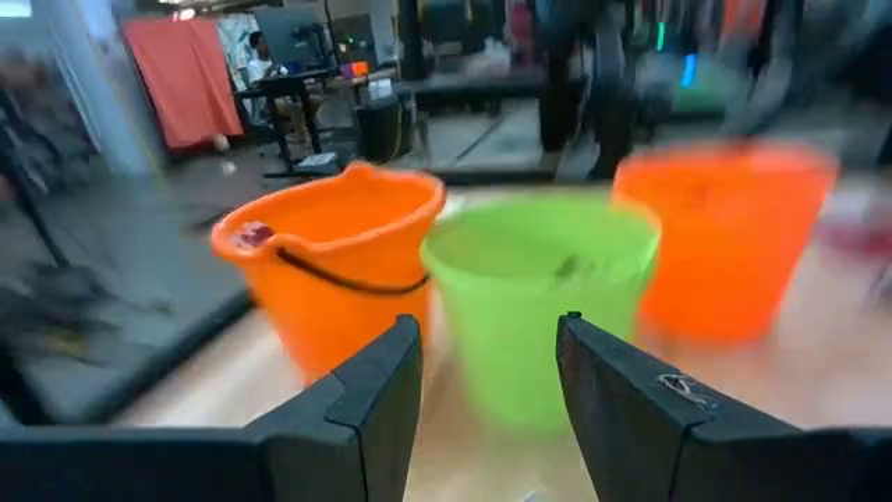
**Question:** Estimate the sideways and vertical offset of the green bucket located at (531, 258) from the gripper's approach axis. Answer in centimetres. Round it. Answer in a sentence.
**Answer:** You'd move 6 centimeters right and 7 centimeters down.

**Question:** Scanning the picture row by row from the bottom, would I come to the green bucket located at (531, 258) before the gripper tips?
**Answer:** No.

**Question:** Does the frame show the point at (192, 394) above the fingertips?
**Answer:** No.

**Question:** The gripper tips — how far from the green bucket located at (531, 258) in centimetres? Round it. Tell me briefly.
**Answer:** 27 centimeters in a straight line.

